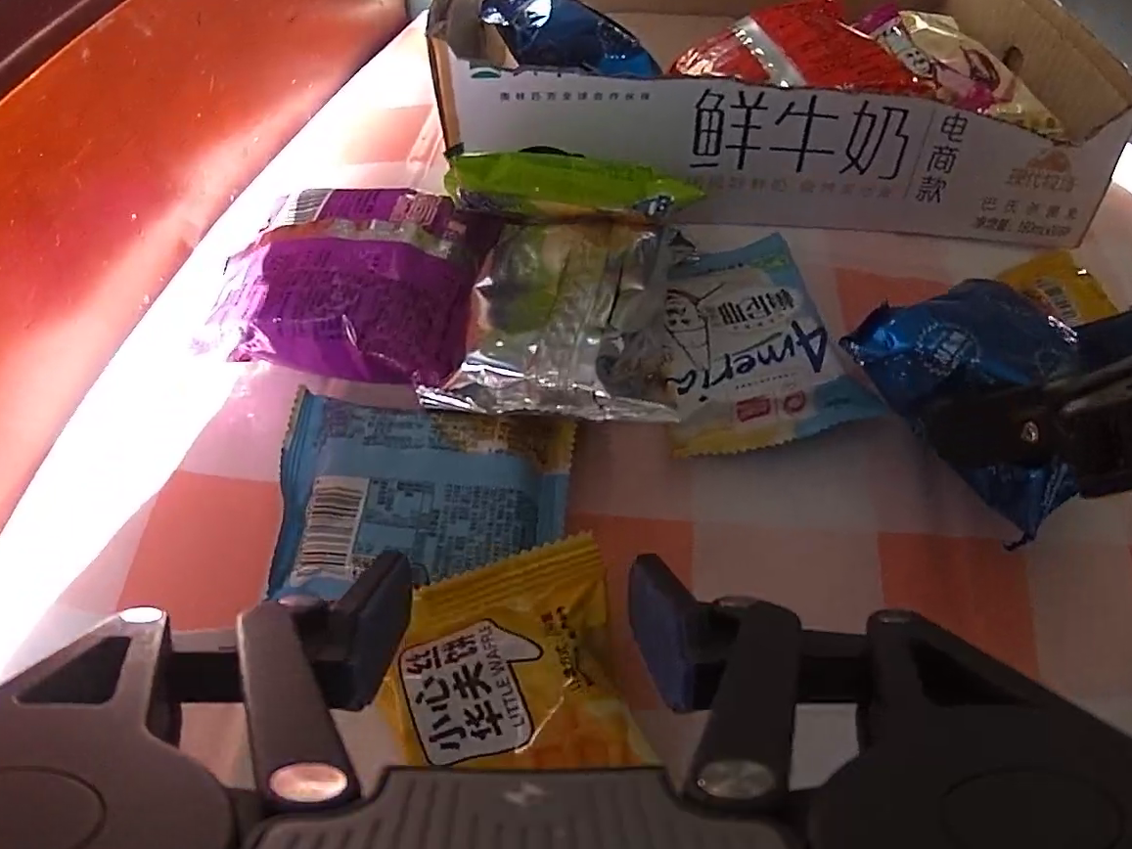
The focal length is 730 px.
<question>Which way do you tap the purple pack @ x=346, y=298, left or right in this view, to close the gap between it and the green pack @ x=571, y=186?</question>
<answer>right</answer>
<question>To remove the white-and-blue pack @ x=757, y=357 from the shot by discarding one half, left or right, which half goes?</question>
<answer>right</answer>
<question>Viewing this photo on a small screen that starts at the top and scrolls down, which of the crumpled silver pack @ x=581, y=328 or the light blue pack @ x=425, y=489 comes into view first?</question>
<answer>the crumpled silver pack</answer>
<question>Which way, left or right, would the green pack @ x=571, y=186 travel in the picture if someone kicked it straight away from the dark blue pack @ x=973, y=377?</question>
<answer>left</answer>
<question>If a tape measure were stretched from the crumpled silver pack @ x=581, y=328 to the dark blue pack @ x=973, y=377, which way would it unroll in the image, left or right?</question>
<answer>right</answer>
<question>From the camera's view, is the claim 'the crumpled silver pack @ x=581, y=328 is not left of the purple pack @ x=346, y=298' mistaken?</question>
<answer>no</answer>
